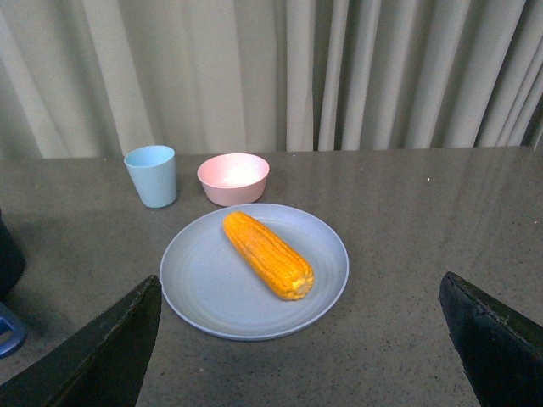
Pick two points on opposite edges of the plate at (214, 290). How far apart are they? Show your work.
True size ≈ 21.8 cm
Edge pixels: (159, 272), (348, 272)
Size in pixels = 348 - 159 = 189 px
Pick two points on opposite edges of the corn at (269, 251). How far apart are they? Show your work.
True size ≈ 4.7 cm
Edge pixels: (253, 268), (281, 240)
Size in pixels = √((281 - 253)² + (268 - 240)²) = 40 px
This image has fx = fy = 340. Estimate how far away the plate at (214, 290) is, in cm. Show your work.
Depth = focal length · true size / size in pixels = 340 · 21.8 / 189 = 39.2 cm
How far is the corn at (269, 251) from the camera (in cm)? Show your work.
Depth = focal length · true size / size in pixels = 340 · 4.7 / 40 = 40.0 cm
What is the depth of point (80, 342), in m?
0.070
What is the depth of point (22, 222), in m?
0.527
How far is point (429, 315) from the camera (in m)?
0.369
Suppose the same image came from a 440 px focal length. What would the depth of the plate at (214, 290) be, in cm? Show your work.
Depth = focal length · true size / size in pixels = 440 · 21.8 / 189 = 50.8 cm
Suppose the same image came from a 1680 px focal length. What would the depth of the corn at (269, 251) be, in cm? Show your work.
Depth = focal length · true size / size in pixels = 1680 · 4.7 / 40 = 197.4 cm
